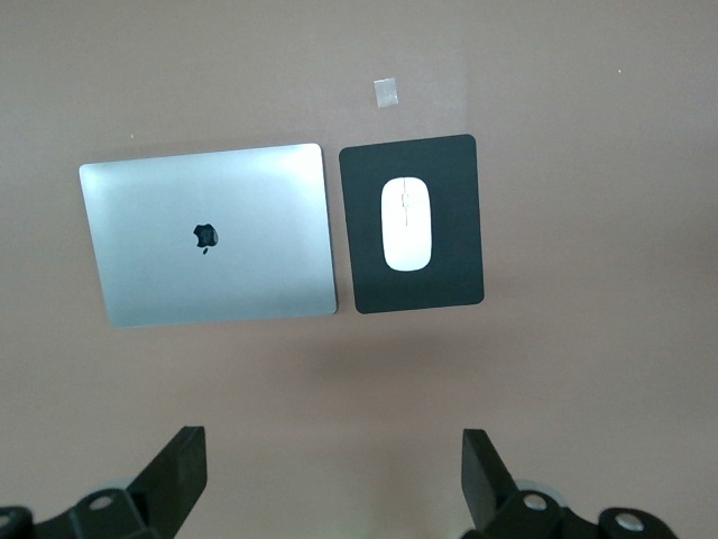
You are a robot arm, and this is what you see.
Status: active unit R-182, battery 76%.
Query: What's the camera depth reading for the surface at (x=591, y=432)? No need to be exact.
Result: Its depth is about 59 cm.
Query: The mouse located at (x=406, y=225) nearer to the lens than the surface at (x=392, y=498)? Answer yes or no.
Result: Yes.
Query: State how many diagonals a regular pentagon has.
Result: A regular pentagon has five diagonals.
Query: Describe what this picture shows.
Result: A closed silver laptop lies beside a white mouse on a dark pad on a plain brownish surface, with two black gripper parts at the bottom edge.
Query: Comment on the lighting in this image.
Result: The lighting is soft and somewhat dim, with faint shadows on the surface.
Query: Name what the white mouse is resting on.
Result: A dark mouse pad
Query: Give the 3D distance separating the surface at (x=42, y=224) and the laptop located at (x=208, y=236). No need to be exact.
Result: About 23 cm.
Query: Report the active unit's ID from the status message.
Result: R-182
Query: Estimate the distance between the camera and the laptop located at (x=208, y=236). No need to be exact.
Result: Depth: 54 cm.
